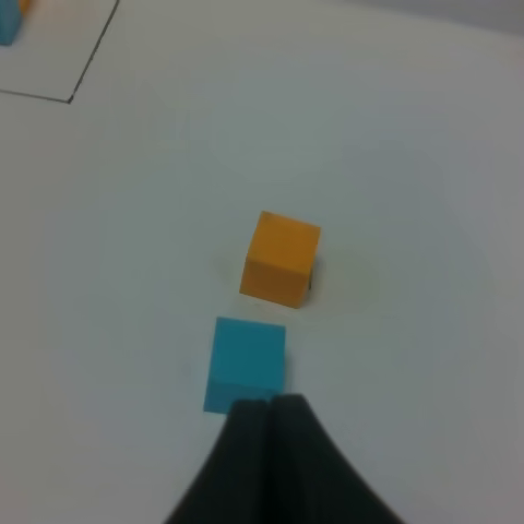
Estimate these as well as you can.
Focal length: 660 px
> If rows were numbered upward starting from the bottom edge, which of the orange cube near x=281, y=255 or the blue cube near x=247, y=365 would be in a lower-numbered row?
the blue cube
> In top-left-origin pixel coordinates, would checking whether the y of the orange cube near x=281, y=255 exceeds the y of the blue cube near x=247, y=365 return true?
no
